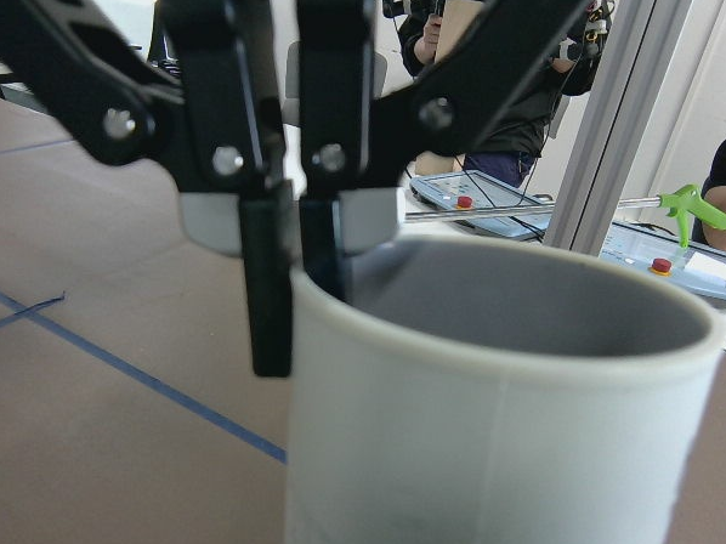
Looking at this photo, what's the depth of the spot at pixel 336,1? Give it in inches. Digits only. 3.7
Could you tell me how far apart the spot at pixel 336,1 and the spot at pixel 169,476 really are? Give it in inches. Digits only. 13.8
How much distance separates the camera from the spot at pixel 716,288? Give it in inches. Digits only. 36.5
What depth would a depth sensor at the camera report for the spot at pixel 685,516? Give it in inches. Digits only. 15.7
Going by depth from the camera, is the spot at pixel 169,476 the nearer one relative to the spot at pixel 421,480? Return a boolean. false
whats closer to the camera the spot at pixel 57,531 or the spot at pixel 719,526 spot at pixel 57,531
